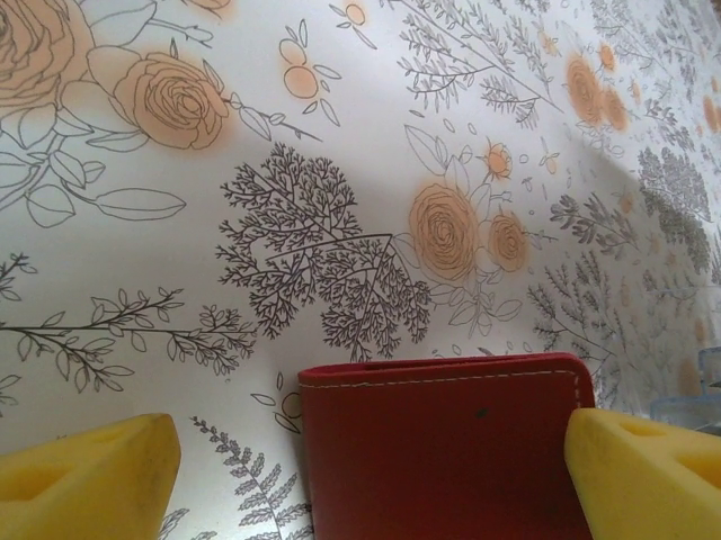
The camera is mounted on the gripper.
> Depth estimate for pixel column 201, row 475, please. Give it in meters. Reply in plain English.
Roughly 0.109m from the viewpoint.
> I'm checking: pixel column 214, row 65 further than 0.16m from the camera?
Nope.
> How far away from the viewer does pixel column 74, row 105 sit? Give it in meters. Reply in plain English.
0.103m from the camera.
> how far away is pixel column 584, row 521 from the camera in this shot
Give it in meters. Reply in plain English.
0.084m, roughly.
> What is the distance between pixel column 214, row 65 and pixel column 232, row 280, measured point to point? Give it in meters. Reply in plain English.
Best guess: 0.063m.
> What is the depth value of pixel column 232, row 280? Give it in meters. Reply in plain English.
Depth: 0.121m.
